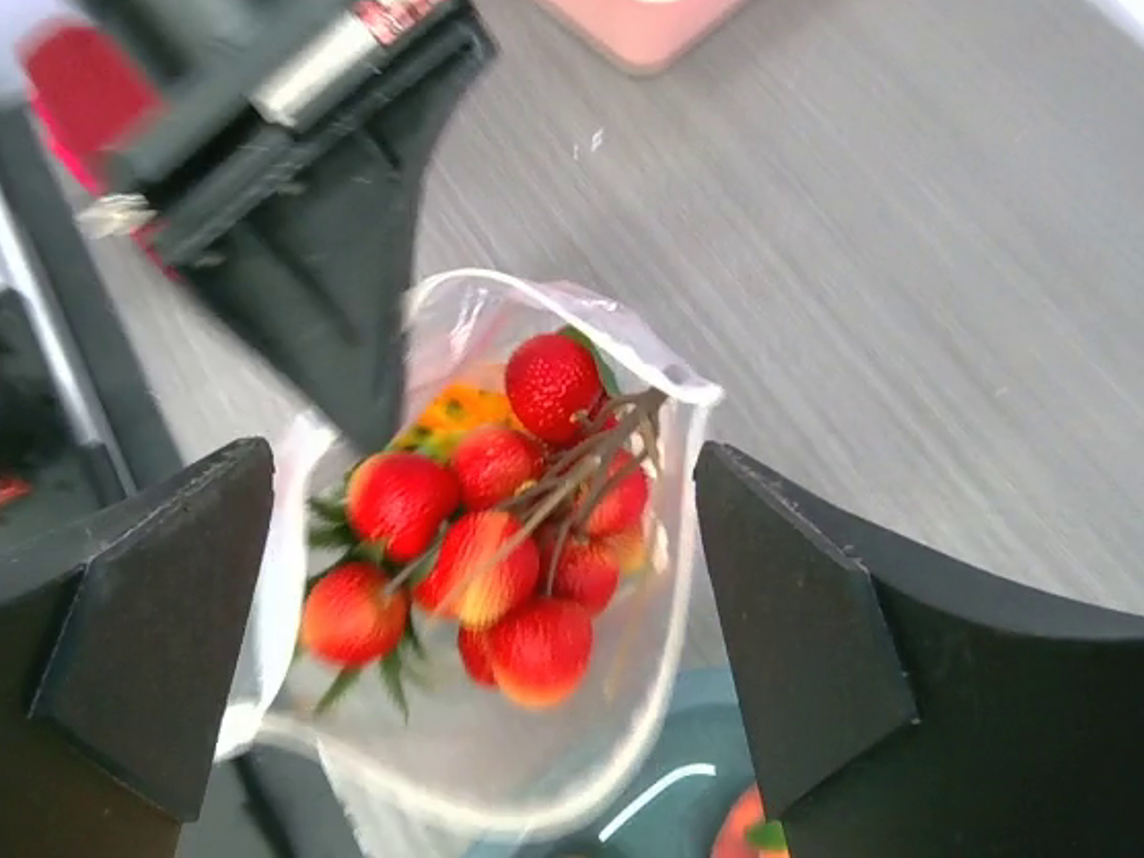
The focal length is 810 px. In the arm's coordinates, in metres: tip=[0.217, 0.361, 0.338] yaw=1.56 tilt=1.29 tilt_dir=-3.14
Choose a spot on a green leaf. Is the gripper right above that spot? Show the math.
Green leaf: pixel (394, 663)
Where the gripper would land: (509, 580)
Error right in the picture ≈ -0.046 m
Error up in the picture ≈ -0.024 m
Picture right, in the arm's axes = (cos(yaw), sin(yaw)) = (cos(1.56), sin(1.56)) = (0.011, 1.000)
Picture up, in the arm's axes = (-sin(yaw), cos(yaw)) = (-1.000, 0.011)
Move = error right × picture right + error up × picture up = -0.046 × (0.011, 1.000) + (-0.024) × (-1.000, 0.011) = (0.023, -0.046) m
New position = tip + move = (0.217, 0.361) + (0.023, -0.046) = (0.240, 0.315) m
Distance to move = √(0.023² + (-0.046)²) = 0.051 m
Lined up (within 0.02 m)? 0.051 ≥ 0.02, so no
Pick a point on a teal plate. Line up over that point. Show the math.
Teal plate: pixel (671, 811)
Where the gripper would land: (509, 580)
Error right in the picture ≈ 0.074 m
Error up in the picture ≈ -0.086 m
Picture right, in the arm's axes = (cos(yaw), sin(yaw)) = (cos(1.56), sin(1.56)) = (0.011, 1.000)
Picture up, in the arm's axes = (-sin(yaw), cos(yaw)) = (-1.000, 0.011)
Move = error right × picture right + error up × picture up = 0.074 × (0.011, 1.000) + (-0.086) × (-1.000, 0.011) = (0.087, 0.073) m
New position = tip + move = (0.217, 0.361) + (0.087, 0.073) = (0.304, 0.434) m
Distance to move = √(0.087² + 0.073²) = 0.114 m
Lined up to begin with (within 0.02 m)? 0.114 ≥ 0.02, so no
